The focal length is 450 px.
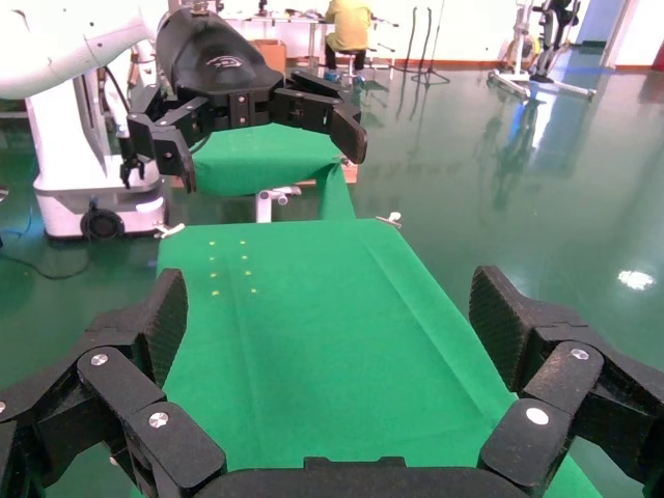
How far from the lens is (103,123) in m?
1.623

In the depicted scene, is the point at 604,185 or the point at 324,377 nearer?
the point at 324,377

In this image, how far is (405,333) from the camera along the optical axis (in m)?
0.804

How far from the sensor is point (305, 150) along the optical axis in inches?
54.10

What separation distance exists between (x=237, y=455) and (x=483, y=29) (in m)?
5.080

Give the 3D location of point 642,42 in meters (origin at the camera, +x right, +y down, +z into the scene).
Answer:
(3.274, -2.189, 5.010)

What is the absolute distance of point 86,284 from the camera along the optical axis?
1.534 m

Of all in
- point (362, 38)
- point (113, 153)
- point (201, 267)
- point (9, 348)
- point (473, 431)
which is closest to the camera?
point (473, 431)

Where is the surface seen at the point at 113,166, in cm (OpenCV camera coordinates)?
(-84.0, -31.7, 168.3)

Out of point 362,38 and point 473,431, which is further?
point 362,38

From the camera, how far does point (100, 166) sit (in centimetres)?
163.5

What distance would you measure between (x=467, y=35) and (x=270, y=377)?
487.7 centimetres

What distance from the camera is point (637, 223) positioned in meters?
2.254

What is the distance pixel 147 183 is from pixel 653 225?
91.15 inches

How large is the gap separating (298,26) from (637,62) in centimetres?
375.1

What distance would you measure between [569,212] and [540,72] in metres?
2.611

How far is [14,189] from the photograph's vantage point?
6.884 feet

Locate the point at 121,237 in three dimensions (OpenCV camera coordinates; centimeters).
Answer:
(-86.3, -4.9, 179.9)

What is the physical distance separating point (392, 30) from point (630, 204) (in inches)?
118.00

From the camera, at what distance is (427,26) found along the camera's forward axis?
4.531 metres

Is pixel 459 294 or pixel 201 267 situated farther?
pixel 459 294

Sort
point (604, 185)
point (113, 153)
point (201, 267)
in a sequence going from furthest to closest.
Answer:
point (604, 185) > point (113, 153) > point (201, 267)

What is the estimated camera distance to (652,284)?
1.845 m
